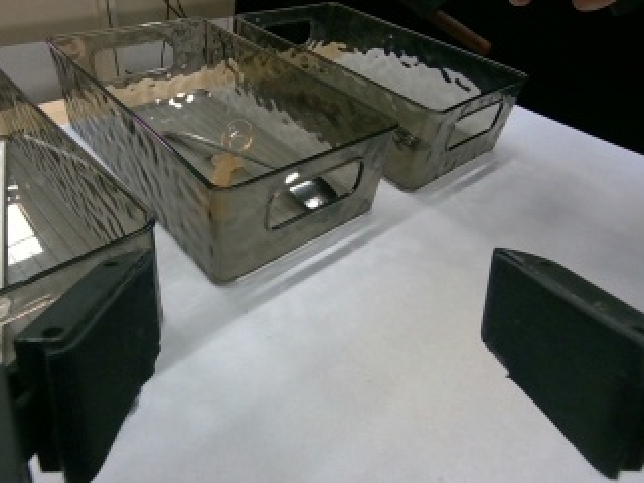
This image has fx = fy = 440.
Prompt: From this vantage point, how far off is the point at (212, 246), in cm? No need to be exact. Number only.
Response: 25

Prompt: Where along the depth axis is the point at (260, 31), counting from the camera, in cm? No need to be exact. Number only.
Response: 44

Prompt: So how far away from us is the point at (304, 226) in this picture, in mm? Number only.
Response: 298

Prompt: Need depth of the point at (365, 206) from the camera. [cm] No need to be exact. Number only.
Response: 34

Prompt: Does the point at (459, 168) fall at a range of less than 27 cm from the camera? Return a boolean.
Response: false

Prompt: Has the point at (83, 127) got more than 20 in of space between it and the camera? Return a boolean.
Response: false

